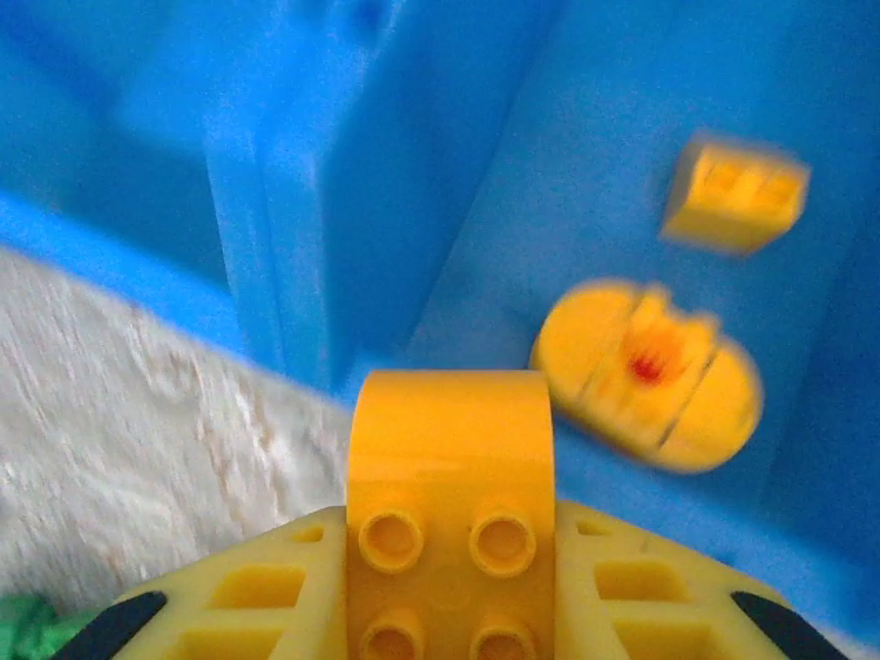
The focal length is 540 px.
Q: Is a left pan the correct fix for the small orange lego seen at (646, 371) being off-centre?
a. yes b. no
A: b. no
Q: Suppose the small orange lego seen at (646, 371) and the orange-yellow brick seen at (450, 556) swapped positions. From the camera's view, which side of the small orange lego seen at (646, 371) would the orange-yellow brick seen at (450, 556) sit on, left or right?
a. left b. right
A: b. right
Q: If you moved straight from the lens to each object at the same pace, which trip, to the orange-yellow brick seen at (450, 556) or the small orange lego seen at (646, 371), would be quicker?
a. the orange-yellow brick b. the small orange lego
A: a. the orange-yellow brick
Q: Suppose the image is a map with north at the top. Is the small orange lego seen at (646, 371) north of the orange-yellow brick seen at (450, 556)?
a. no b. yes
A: b. yes
